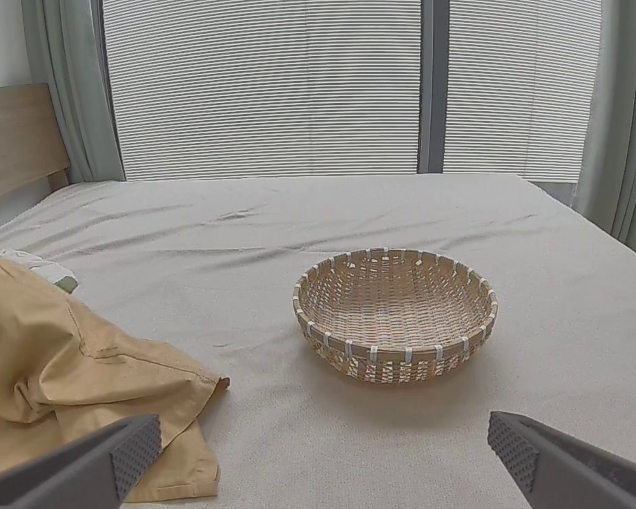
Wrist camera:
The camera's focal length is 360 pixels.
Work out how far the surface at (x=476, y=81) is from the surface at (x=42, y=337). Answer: Approx. 148.9 cm
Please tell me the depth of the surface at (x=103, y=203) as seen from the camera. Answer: Approx. 115.4 cm
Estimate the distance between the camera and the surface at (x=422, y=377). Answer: Approx. 39.5 cm
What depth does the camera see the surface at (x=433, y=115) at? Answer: Approx. 128.7 cm
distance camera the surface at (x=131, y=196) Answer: Approx. 121.1 cm
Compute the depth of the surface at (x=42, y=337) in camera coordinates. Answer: Approx. 36.3 cm
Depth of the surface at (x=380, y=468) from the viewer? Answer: Approx. 32.2 cm
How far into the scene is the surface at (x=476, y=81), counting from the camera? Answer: Approx. 122.5 cm
